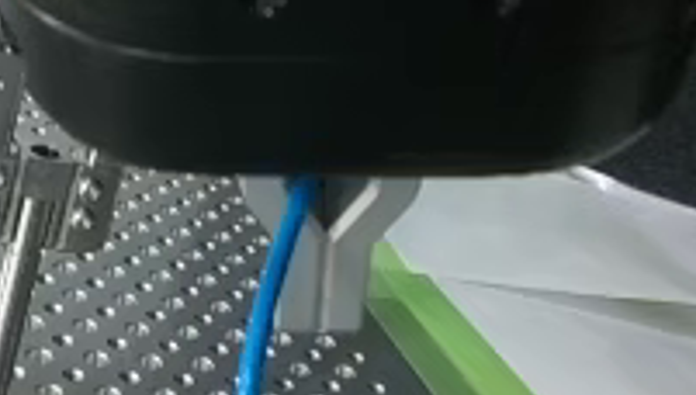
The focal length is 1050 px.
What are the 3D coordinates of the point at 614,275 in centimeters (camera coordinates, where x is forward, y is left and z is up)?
(61.3, -15.0, -4.5)

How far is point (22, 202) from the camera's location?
205 mm

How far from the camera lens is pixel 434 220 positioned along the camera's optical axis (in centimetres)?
59.6

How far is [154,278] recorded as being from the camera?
1.395 feet

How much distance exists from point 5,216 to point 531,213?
514 mm

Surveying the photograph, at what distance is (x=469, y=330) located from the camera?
1.552 feet

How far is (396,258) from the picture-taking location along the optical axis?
52.0cm

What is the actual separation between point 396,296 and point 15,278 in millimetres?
285

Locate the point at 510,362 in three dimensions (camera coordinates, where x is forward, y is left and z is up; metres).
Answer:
(0.459, -0.070, -0.071)

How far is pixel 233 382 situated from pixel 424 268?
16.8 centimetres

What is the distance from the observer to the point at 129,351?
14.45 inches

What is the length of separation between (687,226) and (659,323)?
22.2cm

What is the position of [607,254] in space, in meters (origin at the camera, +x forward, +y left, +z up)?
(0.651, -0.155, -0.035)

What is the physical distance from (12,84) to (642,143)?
2.324ft

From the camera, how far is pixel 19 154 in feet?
0.661

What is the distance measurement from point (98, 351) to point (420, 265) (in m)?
0.204

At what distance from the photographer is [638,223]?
75.4cm

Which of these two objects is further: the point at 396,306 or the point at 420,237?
the point at 420,237

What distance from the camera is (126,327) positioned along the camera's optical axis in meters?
0.382
